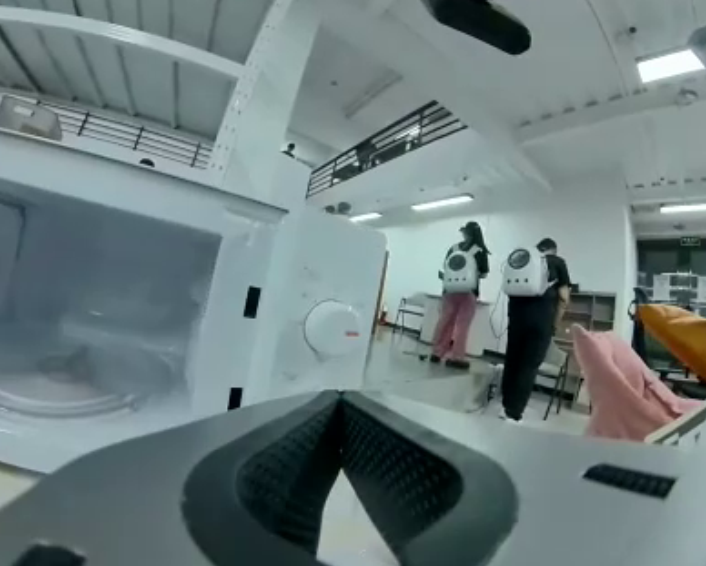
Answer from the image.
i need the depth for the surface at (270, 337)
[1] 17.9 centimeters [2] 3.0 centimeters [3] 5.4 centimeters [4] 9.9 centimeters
[1] 17.9 centimeters
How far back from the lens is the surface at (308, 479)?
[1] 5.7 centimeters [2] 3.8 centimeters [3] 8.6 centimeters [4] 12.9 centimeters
[3] 8.6 centimeters
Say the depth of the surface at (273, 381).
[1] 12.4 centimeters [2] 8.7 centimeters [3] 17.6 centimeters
[3] 17.6 centimeters
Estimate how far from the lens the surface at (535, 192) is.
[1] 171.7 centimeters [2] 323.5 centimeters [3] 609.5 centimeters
[2] 323.5 centimeters
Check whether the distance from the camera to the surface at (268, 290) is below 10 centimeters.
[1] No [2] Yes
[1] No
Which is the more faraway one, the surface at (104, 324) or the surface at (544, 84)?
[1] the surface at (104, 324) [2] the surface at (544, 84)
[2] the surface at (544, 84)
